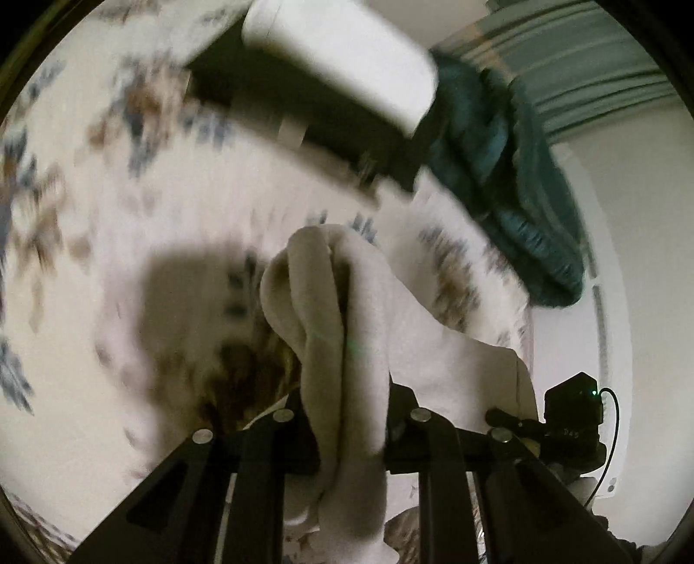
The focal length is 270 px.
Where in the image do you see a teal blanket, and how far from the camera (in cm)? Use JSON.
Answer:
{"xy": [512, 186], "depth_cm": 47.5}

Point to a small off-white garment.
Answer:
(342, 329)

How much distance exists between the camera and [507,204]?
520 mm

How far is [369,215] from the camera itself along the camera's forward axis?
1.260 feet

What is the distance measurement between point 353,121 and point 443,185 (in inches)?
15.81

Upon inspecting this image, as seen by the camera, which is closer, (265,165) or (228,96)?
(228,96)

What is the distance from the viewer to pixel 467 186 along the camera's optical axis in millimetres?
536

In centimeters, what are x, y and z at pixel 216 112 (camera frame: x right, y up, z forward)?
(-16.0, 22.5, 24.3)

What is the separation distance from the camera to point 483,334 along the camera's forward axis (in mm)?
573

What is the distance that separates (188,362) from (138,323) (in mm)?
58

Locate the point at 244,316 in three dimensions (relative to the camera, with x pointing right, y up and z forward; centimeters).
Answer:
(-9.8, -2.2, 24.5)

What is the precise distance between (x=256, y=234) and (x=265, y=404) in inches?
6.94

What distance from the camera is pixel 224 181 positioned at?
0.249 m

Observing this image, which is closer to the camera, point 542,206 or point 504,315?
point 542,206

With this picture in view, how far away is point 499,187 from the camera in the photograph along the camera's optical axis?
1.605 ft

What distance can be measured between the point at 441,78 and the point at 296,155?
68.9 cm

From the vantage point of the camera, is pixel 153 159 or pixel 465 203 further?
pixel 465 203

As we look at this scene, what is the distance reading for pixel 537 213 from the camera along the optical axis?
0.498m

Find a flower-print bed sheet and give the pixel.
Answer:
[108,195]

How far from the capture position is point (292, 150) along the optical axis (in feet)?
1.020
